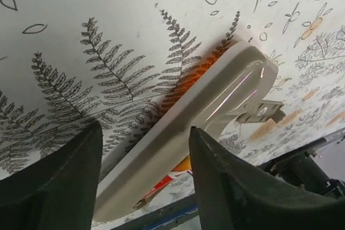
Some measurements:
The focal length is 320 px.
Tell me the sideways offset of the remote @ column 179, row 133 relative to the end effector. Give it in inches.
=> 0.6 right
